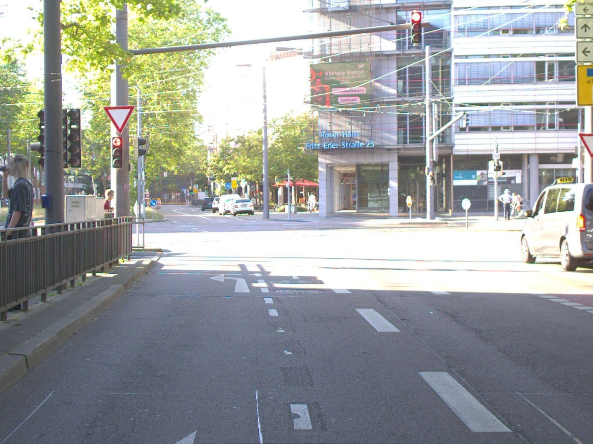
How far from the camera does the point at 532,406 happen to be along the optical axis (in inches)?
371

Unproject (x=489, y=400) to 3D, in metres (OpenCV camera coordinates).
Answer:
(1.48, 1.37, 9.77)

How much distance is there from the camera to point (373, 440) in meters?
8.09

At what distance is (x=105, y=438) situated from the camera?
7963 mm

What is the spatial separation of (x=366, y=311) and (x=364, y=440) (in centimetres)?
881

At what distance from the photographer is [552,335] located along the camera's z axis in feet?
46.6

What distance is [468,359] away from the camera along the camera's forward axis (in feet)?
39.4

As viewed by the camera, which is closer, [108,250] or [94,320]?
[94,320]

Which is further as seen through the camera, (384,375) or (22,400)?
(384,375)

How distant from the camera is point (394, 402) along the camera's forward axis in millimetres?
9466

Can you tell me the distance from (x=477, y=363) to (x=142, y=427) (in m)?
4.34

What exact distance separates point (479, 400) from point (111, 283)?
37.0 ft

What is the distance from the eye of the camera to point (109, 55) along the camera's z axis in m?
22.8

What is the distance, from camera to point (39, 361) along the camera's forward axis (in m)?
10.9

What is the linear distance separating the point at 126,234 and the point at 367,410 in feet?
57.1

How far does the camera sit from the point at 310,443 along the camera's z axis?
794 cm

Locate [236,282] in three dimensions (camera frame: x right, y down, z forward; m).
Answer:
(-1.04, 1.06, 22.05)

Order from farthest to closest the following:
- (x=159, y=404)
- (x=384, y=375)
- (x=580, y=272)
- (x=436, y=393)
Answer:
(x=580, y=272), (x=384, y=375), (x=436, y=393), (x=159, y=404)

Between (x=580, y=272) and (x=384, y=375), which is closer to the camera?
(x=384, y=375)

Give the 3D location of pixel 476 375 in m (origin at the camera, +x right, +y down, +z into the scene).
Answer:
(1.54, 1.31, 10.90)

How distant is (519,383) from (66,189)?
9.76 metres

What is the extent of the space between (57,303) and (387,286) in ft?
23.0

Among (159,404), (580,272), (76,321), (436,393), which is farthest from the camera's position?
(580,272)
